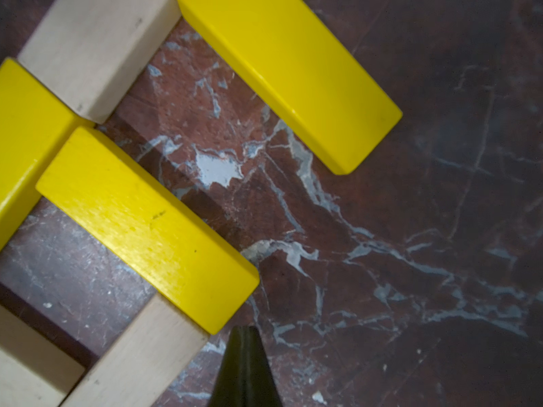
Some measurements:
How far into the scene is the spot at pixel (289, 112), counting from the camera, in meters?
0.089 m
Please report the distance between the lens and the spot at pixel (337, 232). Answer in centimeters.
11.2 cm
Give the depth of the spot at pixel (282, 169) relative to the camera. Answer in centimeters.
10.5 cm
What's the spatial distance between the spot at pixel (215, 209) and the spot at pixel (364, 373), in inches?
4.3 in
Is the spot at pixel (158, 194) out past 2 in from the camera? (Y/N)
Y
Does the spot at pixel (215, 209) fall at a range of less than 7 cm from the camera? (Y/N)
N
